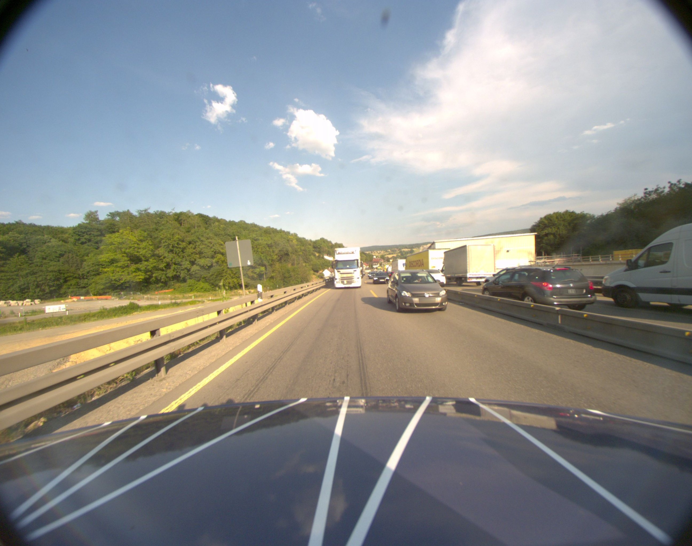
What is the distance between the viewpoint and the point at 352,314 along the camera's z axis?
938cm

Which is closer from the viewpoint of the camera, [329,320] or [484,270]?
[329,320]

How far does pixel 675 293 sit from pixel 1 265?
142666 millimetres

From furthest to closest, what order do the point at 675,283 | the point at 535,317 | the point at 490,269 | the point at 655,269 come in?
1. the point at 490,269
2. the point at 655,269
3. the point at 675,283
4. the point at 535,317

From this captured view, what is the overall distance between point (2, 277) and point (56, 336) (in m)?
72.8

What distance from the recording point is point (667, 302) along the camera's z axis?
281 inches

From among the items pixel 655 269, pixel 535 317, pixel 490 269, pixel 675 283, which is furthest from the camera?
pixel 490 269

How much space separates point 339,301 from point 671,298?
12003 millimetres

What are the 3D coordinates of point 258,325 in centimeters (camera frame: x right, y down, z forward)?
(-300, 170, 821)

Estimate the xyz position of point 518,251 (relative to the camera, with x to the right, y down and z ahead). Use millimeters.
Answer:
(43255, -6076, 61546)

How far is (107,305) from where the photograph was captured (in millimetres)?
74333

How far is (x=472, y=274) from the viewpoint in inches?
750

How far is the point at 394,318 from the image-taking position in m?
8.40

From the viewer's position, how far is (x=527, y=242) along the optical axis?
61.2 m

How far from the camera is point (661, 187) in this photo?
6642 centimetres

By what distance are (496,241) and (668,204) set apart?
52.2 metres

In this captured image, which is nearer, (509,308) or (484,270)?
(509,308)

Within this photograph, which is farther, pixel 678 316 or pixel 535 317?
pixel 678 316

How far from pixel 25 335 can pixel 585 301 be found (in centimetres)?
6988

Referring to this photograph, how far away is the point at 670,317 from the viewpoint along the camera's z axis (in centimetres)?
728

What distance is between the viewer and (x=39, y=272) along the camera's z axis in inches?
3149

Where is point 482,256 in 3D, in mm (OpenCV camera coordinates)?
(10575, -1471, 19065)

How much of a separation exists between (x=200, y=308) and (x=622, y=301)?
220ft
